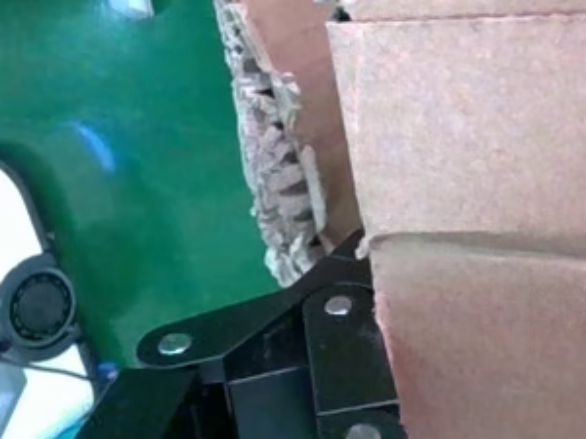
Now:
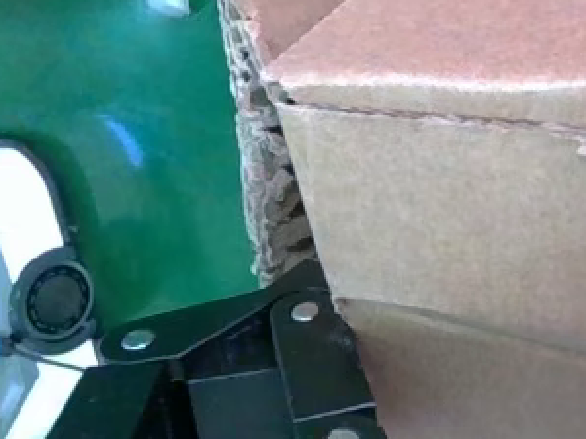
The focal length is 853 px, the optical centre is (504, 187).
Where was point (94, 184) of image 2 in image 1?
[69, 190]
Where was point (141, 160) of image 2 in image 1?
[115, 164]
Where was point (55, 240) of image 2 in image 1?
[34, 248]
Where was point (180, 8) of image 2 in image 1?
[143, 10]
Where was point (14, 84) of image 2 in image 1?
out of view
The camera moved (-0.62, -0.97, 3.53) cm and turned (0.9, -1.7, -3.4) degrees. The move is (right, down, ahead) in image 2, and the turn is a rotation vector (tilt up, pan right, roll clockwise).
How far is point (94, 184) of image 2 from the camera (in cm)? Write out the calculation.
In image 1: (69, 190)
Lens distortion: small
With the camera's turn undone = (69, 190) rotated by (-0.9, 1.7, 3.4) degrees = (101, 179)
Disparity in x = 101 - 94 = 7 px, too small to triangulate
Estimated depth: about 175.9 cm
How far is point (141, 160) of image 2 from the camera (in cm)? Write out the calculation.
In image 1: (115, 164)
Lens distortion: small
With the camera's turn undone = (115, 164) rotated by (-0.9, 1.7, 3.4) degrees = (147, 156)
Disparity in x = 147 - 141 = 6 px, too small to triangulate
Estimated depth: about 166.3 cm
